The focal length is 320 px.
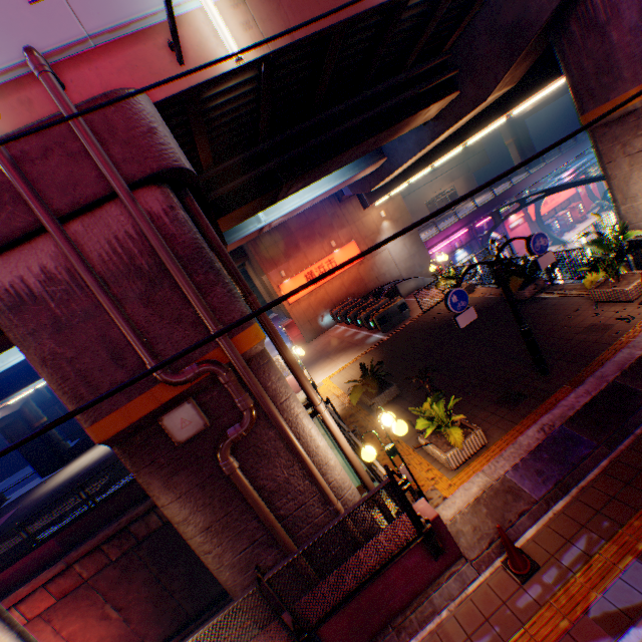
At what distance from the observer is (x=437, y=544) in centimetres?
521

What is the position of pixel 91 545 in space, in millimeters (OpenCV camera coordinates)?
(-9523, 9314, 13336)

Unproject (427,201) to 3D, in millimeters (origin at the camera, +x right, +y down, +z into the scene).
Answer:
(17837, -20014, 53594)

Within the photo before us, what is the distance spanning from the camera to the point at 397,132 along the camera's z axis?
11992mm

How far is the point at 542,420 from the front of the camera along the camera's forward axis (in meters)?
6.77

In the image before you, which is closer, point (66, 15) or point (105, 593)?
point (66, 15)

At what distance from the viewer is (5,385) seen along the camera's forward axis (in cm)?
2202

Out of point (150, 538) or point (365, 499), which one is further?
point (150, 538)

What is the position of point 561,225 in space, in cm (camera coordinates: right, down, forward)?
(2540, -1013, 3394)

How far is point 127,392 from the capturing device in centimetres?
525

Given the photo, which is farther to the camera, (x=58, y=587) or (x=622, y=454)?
(x=58, y=587)

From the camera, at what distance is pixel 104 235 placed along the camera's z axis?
5020mm

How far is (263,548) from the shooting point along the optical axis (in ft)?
20.0

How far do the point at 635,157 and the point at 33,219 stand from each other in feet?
44.5

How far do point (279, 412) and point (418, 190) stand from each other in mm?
55133

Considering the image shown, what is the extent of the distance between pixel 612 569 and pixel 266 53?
33.0ft

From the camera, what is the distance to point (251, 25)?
6.08 metres

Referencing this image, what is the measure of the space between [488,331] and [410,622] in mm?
8942

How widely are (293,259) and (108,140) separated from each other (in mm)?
18375

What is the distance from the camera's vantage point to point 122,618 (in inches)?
552

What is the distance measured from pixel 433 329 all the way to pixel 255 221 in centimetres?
945

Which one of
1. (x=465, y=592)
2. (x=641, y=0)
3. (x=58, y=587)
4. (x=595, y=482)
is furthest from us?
(x=58, y=587)

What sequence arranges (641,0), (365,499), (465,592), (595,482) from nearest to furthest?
(365,499) < (465,592) < (595,482) < (641,0)
